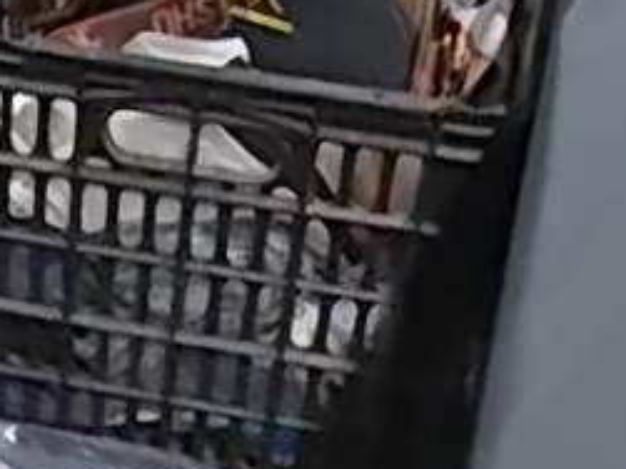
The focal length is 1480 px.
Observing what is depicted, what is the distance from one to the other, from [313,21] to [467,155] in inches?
7.38

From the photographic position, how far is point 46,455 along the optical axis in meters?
0.80

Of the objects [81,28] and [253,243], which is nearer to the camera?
[253,243]

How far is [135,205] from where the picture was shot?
2.572 ft

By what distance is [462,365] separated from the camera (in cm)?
79.0

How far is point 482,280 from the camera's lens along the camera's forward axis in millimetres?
761

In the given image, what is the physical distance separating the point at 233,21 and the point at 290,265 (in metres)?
0.16

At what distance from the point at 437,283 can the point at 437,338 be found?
0.03 metres

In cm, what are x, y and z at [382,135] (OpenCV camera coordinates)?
(3.5, -4.9, 74.2)

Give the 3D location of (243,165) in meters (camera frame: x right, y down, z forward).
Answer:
(-0.036, -0.036, 0.770)

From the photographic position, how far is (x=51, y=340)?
0.83 meters

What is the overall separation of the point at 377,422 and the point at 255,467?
0.09 meters

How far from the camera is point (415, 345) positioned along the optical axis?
804 mm

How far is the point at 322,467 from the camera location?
862mm

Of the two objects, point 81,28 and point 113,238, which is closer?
point 113,238

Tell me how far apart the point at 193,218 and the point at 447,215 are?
0.14 metres

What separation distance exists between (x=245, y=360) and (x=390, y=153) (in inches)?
6.11

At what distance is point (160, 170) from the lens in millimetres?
772

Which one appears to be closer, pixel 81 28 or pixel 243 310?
pixel 243 310

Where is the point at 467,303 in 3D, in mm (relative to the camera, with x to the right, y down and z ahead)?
(79, 35, 770)

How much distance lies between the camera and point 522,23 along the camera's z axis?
3.136ft
